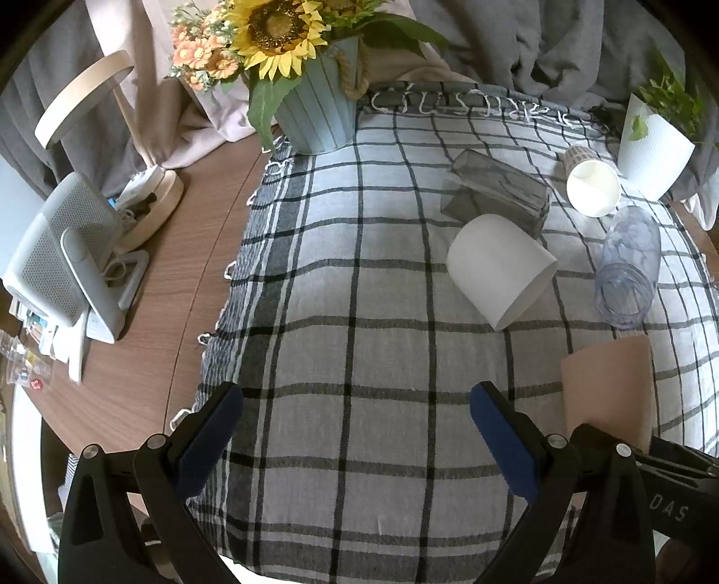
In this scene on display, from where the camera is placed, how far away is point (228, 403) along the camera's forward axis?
0.091 metres

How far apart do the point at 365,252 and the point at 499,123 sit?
343 millimetres

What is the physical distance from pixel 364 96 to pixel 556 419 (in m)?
0.498

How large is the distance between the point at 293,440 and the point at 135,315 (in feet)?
0.864

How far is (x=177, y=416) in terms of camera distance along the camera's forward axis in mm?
197

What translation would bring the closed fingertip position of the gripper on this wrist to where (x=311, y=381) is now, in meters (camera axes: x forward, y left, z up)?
(0.065, 0.033, -0.021)

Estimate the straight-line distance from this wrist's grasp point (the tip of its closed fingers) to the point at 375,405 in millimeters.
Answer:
62

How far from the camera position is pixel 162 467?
0.172 ft

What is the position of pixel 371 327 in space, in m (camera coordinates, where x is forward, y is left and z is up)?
(0.208, -0.012, -0.017)

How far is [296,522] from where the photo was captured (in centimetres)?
14.6

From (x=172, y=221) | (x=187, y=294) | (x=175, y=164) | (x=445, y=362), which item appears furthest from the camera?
(x=175, y=164)

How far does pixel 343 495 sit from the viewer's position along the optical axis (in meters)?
0.153

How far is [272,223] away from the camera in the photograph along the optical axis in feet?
0.913

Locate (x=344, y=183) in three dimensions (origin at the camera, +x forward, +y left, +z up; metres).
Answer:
(0.294, 0.013, 0.140)

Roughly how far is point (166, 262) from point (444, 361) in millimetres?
344

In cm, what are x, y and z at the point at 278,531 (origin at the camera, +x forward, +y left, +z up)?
(14.3, 5.6, -16.2)

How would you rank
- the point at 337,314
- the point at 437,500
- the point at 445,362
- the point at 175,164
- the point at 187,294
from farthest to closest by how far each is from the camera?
the point at 175,164
the point at 187,294
the point at 337,314
the point at 445,362
the point at 437,500

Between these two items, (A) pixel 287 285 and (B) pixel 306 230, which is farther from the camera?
(B) pixel 306 230

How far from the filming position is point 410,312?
20.9cm

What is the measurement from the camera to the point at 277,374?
20.2 centimetres

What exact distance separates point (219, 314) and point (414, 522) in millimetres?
238

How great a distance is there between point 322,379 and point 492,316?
0.413 ft

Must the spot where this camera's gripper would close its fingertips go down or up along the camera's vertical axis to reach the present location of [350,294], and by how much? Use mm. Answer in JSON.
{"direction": "up", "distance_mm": 43}

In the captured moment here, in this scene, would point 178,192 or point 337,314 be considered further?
point 178,192

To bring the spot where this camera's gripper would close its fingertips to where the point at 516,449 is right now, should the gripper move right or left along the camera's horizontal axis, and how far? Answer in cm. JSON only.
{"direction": "right", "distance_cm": 5.0}

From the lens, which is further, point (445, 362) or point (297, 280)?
point (297, 280)

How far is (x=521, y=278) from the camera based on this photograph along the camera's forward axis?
14.2 centimetres
